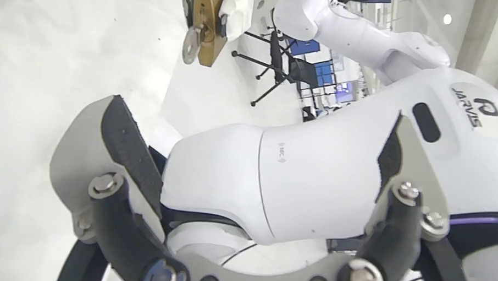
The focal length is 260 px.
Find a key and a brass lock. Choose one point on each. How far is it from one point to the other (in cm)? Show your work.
Key: pixel (192, 46), depth ≈ 12.4 cm
Brass lock: pixel (211, 12), depth ≈ 12.3 cm
Difference across the image ≈ 1.8 cm
Depth difference = 12.4 - 12.3 = 0.1 cm
Distance = √(difference across the image² + depth difference²) = √(1.8² + 0.1²) = 1.8 cm
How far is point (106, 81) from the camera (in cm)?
33.1
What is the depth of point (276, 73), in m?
2.905
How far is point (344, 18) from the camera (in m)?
0.548
